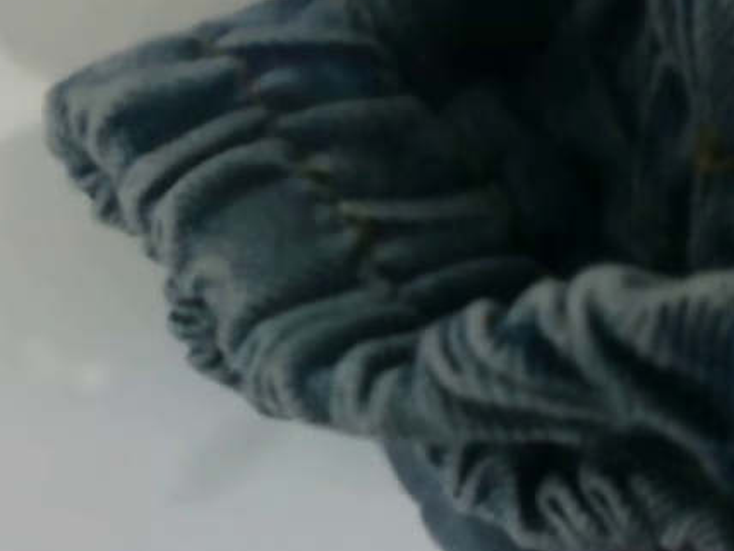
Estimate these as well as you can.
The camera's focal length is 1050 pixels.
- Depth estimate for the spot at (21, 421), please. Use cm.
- Around 23.9 cm
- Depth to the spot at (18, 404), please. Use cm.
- Around 24.0 cm
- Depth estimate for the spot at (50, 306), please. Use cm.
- Around 24.6 cm
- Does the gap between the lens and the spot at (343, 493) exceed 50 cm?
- No
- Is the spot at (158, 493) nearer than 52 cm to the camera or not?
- Yes
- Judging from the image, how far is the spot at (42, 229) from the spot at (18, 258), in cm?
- Around 0.9 cm
